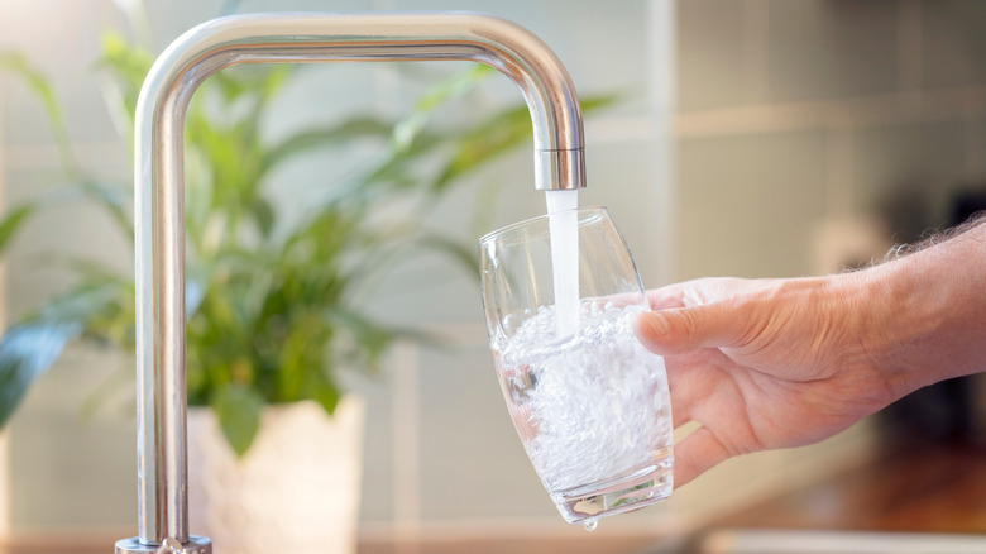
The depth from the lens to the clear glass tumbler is 61 centimeters.
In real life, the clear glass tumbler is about 12 centimeters long.
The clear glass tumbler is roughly 6 centimeters across.
